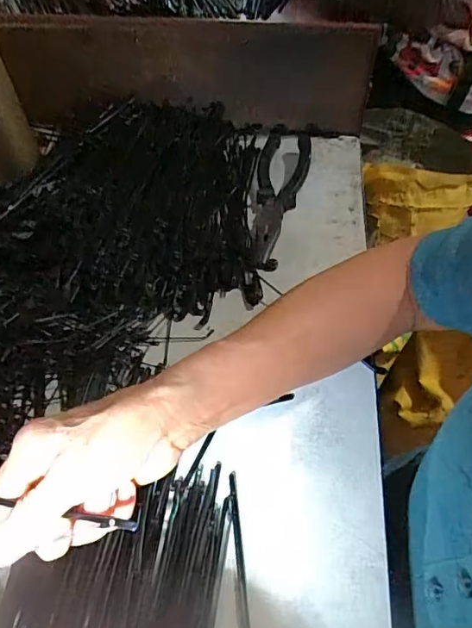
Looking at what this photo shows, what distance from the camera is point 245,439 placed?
1.158ft

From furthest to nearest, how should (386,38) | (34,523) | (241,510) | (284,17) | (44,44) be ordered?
(386,38) > (284,17) > (44,44) > (241,510) > (34,523)

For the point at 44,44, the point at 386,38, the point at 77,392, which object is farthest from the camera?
the point at 386,38

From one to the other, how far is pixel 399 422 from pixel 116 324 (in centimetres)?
63.6

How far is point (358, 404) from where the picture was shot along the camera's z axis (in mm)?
364

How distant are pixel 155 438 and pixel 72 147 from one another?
341 mm

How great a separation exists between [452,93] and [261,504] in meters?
0.822

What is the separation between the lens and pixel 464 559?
0.244 meters

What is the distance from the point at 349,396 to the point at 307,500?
3.25 inches

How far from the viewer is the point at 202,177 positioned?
506 millimetres

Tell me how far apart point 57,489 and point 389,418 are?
0.739 metres

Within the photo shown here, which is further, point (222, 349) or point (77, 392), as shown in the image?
point (77, 392)

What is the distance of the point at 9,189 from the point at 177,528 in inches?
13.03

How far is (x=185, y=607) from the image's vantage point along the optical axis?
0.959 feet

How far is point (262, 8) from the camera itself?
0.797 meters

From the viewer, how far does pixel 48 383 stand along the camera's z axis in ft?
1.266

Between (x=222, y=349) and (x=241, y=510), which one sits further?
(x=241, y=510)

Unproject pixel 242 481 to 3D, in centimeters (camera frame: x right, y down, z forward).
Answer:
(0.5, 11.4, 33.6)

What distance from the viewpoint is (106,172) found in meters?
0.462

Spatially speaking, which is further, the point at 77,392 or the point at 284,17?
the point at 284,17

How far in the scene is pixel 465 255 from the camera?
298 mm

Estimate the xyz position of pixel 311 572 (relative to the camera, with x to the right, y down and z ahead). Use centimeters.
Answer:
(4.7, 15.9, 30.3)

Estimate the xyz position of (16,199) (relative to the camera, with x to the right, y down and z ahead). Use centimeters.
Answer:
(-19.5, -10.2, 44.6)
